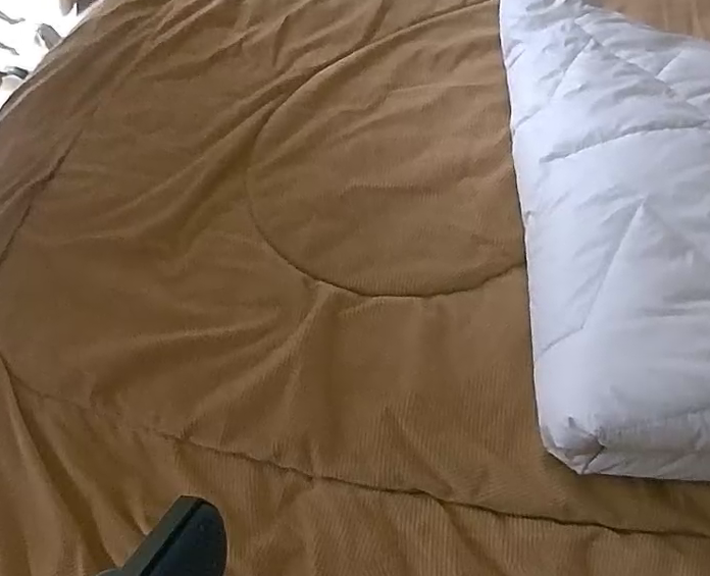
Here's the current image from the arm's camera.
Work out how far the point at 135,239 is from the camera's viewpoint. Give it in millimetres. approximately 548 millimetres
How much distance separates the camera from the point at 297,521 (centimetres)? approximately 41.5 centimetres
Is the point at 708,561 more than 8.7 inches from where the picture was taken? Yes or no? yes
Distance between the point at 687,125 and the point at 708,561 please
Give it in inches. approximately 11.9 inches
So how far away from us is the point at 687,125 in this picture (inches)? approximately 15.1 inches
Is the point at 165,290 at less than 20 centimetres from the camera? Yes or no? no
